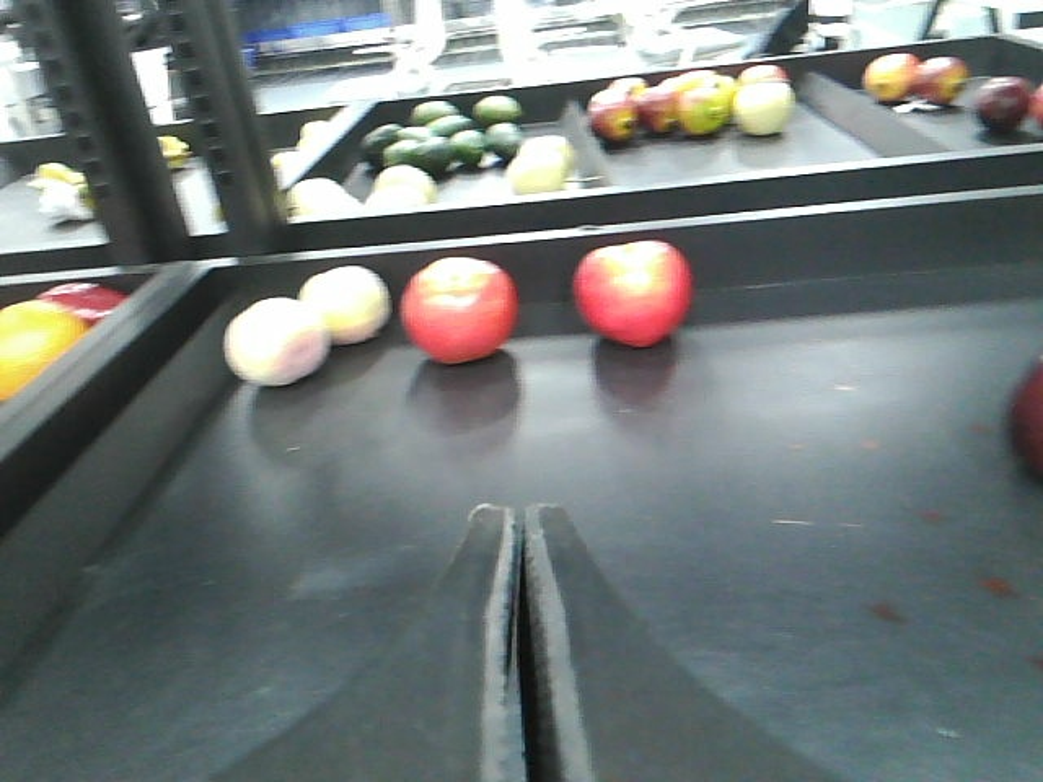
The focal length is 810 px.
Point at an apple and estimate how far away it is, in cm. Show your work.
Location: (631, 289)
Edge pixels: (577, 304), (692, 285)
Apparent span = √((692 - 577)² + (304 - 285)²) = 117 px
True span ≈ 10.3 cm
Distance from the camera = focal length × true span / apparent span = 810 × 10.3 / 117 = 71.3 cm
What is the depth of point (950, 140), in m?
1.16
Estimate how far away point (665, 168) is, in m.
1.20
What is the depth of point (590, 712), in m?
0.07
